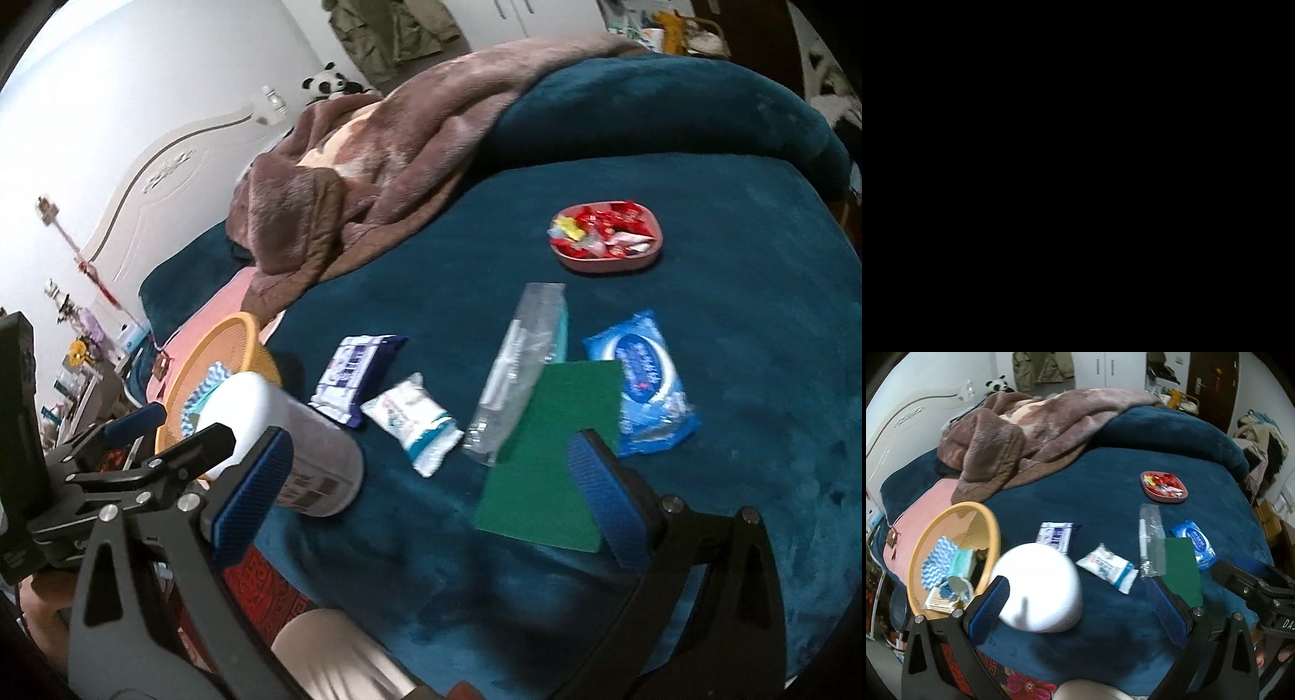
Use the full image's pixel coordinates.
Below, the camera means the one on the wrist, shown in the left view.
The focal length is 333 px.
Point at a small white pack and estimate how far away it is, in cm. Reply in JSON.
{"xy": [414, 419], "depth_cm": 28.8}
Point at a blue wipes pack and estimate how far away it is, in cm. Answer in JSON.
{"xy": [641, 382], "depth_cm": 21.4}
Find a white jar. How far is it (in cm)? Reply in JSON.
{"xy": [325, 453], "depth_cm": 26.6}
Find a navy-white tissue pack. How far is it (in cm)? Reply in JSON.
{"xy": [355, 377], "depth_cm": 36.8}
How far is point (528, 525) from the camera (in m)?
0.20
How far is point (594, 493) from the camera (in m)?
0.09
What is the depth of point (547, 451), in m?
0.23
